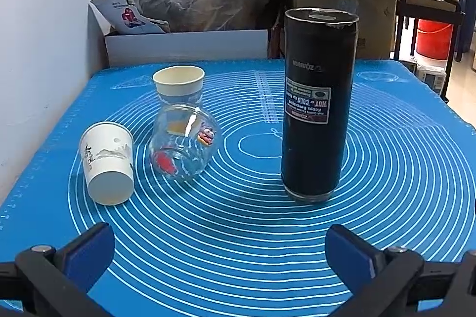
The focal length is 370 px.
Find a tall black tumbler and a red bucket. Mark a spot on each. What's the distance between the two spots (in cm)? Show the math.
Tall black tumbler: at (320, 37), depth: about 29.5 cm
Red bucket: at (433, 37), depth: about 215.1 cm
Difference in the image plane: about 147.4 cm
Depth difference = 215.1 - 29.5 = 185.6 cm
Distance = sqrt(difference in the image plane^2 + depth difference^2) = sqrt(147.4^2 + 185.6^2) = 237.0 cm
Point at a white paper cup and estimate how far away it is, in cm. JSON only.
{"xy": [106, 142], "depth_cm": 40.1}
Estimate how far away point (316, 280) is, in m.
0.302
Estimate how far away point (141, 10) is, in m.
0.805
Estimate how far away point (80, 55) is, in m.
0.709
